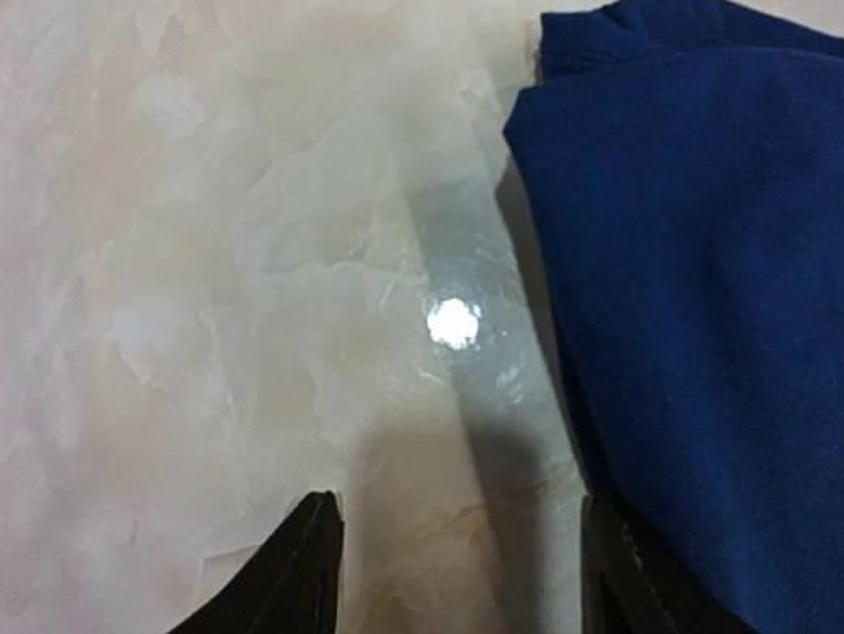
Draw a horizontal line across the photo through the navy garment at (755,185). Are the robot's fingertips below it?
yes

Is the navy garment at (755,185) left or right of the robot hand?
right

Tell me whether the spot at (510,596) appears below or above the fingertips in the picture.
below

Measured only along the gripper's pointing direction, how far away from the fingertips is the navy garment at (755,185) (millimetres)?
28

